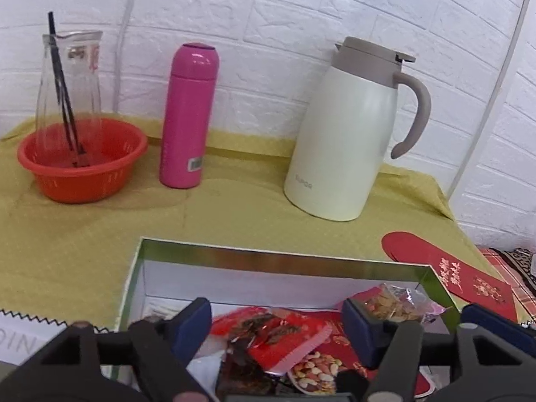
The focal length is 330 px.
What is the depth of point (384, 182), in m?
0.594
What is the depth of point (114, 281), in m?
0.283
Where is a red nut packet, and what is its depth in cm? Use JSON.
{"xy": [317, 370], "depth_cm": 21.5}
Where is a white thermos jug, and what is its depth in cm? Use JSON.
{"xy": [350, 128], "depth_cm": 42.4}
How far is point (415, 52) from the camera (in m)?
0.482
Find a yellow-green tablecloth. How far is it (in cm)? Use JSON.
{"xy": [56, 239], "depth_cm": 29.8}
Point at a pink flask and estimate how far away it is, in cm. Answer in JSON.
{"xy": [187, 115], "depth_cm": 40.0}
